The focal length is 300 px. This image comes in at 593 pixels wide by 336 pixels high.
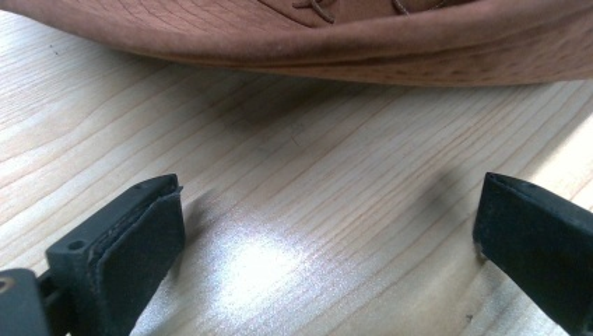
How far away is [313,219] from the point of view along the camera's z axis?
0.126 meters

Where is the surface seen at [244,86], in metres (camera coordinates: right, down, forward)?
(-0.026, -0.041, 0.152)

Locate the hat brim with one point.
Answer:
[336,45]

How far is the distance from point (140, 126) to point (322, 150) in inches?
3.37

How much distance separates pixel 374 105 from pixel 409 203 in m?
0.051

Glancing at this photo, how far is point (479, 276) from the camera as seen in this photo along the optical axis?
117mm

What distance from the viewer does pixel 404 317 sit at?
0.365 feet

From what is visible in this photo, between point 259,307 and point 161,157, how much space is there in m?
0.077

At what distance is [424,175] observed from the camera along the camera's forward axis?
0.134 meters

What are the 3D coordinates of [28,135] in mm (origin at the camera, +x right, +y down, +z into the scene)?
(-123, -15, 139)

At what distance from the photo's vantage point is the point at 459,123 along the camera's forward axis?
14.5 cm

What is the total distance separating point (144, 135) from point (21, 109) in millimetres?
63

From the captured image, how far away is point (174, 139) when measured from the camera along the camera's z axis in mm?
140

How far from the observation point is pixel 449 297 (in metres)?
0.114

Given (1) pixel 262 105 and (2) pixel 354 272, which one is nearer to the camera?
(2) pixel 354 272

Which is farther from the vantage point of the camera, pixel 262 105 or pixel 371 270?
pixel 262 105

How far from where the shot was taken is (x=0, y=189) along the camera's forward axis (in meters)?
0.127
